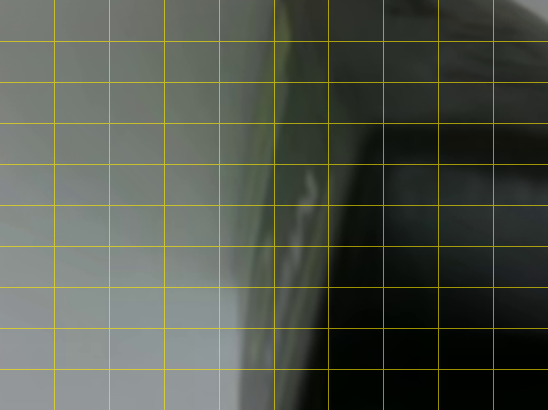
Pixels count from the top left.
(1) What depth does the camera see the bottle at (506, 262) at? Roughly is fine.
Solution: 4 in
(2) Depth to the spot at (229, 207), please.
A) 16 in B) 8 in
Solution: B
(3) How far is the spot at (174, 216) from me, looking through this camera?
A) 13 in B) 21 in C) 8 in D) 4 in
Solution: C
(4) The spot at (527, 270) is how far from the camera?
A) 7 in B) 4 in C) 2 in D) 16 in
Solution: B
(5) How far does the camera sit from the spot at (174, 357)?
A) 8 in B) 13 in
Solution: A
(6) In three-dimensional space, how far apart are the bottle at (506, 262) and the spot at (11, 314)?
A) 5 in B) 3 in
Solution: A
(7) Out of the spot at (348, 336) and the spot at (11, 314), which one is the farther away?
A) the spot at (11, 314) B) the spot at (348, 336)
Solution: A
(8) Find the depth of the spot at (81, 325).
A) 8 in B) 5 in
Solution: A
